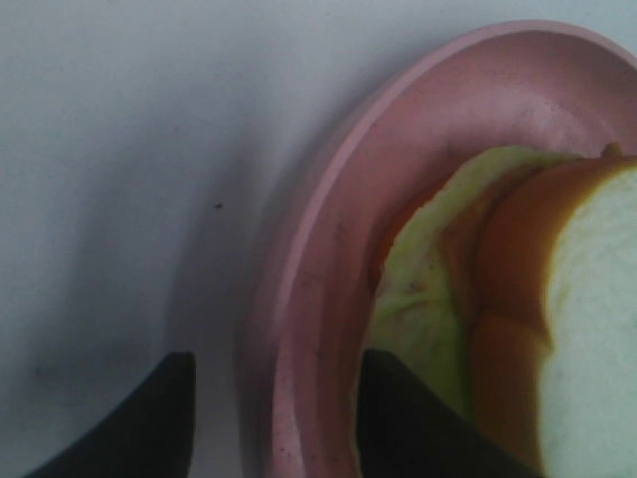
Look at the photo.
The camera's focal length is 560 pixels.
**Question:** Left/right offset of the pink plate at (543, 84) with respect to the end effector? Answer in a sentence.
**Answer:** The left-right offset of the pink plate at (543, 84) with respect to the end effector is 86mm to the right.

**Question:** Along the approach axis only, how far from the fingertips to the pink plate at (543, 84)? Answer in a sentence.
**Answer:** For the fingertips to be even with the pink plate at (543, 84), the arm must advance 83mm.

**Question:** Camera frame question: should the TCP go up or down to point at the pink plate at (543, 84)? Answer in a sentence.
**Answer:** Per the wrist feed, pointing the jaws at the pink plate at (543, 84) needs a move up.

